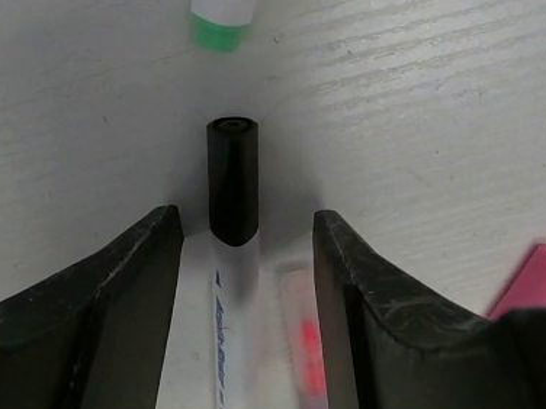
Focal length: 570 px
Q: What's the distance to the spot at pixel <67, 96> from the camera position?
[A] 131 mm [B] 68 mm
A: [A] 131 mm
Q: Please report the distance between the lens and the spot at pixel <64, 408>.
[A] 69 mm [B] 150 mm
A: [A] 69 mm
Q: What distance separates the spot at pixel <44, 167> from the camera?
[A] 270 mm [B] 140 mm
A: [B] 140 mm
